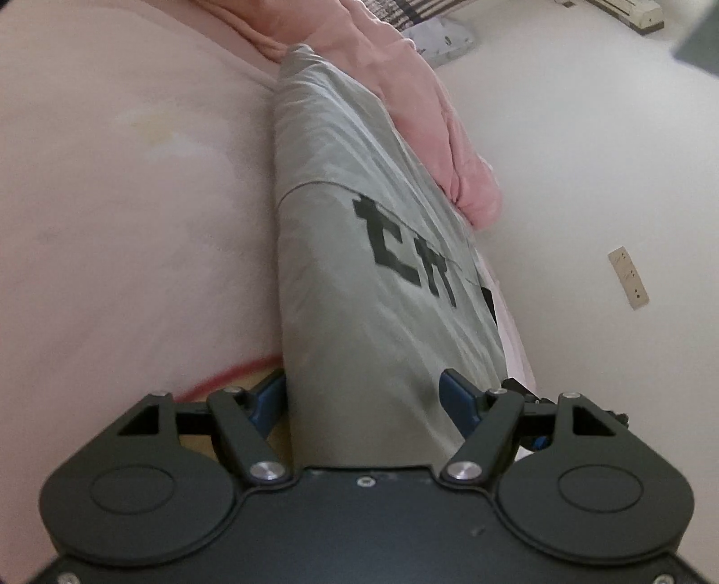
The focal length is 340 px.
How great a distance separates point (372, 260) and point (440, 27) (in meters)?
2.44

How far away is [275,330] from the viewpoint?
0.556 feet

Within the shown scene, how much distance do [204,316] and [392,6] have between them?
242.3 cm

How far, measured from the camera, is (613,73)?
46.55 inches

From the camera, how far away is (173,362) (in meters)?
0.11

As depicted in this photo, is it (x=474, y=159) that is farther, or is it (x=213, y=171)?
(x=474, y=159)

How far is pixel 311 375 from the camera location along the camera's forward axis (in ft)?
0.40

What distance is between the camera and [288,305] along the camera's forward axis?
13.8cm

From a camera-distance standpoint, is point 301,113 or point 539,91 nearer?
point 301,113

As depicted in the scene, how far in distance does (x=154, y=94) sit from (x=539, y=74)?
207.6 cm

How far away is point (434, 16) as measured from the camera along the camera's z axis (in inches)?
67.53

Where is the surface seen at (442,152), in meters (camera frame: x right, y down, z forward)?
(0.159, -0.289, 0.642)

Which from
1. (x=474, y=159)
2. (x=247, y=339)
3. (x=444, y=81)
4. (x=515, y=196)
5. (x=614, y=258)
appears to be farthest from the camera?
(x=444, y=81)

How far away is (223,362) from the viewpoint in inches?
5.14

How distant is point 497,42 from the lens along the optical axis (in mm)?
1642

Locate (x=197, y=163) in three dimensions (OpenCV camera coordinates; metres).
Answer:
(-0.095, -0.071, 0.159)

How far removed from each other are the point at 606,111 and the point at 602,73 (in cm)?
32.3

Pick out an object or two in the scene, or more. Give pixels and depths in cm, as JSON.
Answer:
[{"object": "beige socket plate", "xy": [628, 278], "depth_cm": 110.7}, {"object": "cream wall", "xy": [583, 157], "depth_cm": 126.4}, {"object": "pale pink printed bed sheet", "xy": [126, 202], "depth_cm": 11.1}, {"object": "rumpled pink quilt", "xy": [418, 95], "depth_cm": 55.3}]
